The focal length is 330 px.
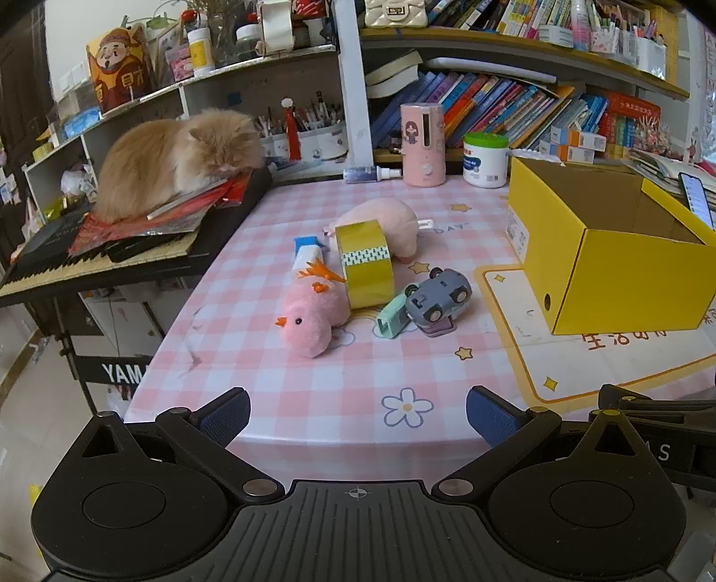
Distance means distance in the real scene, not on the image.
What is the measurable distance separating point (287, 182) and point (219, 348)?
1.741 feet

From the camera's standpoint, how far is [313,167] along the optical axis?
2.599ft

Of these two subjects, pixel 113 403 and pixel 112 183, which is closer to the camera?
pixel 112 183

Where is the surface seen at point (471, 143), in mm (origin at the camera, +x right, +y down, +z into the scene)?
(215, -322, 567)

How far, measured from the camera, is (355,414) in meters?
0.260

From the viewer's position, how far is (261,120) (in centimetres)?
81.9

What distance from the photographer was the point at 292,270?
0.353 m

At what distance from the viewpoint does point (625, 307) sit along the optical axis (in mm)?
262

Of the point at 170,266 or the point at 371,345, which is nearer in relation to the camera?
the point at 371,345

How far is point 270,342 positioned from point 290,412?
90 mm

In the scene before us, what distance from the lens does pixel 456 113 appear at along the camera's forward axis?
661 millimetres

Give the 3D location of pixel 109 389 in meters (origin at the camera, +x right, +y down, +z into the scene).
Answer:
(-0.949, 0.302, 0.985)

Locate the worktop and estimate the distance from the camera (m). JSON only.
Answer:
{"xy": [313, 403], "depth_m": 0.270}

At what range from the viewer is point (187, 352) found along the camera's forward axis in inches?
13.00

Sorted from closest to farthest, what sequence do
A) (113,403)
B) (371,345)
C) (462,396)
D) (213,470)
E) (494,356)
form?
1. (213,470)
2. (462,396)
3. (494,356)
4. (371,345)
5. (113,403)

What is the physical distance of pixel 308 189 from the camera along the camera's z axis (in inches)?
26.51

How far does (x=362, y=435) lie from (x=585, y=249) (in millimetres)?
237

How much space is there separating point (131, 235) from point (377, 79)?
583mm
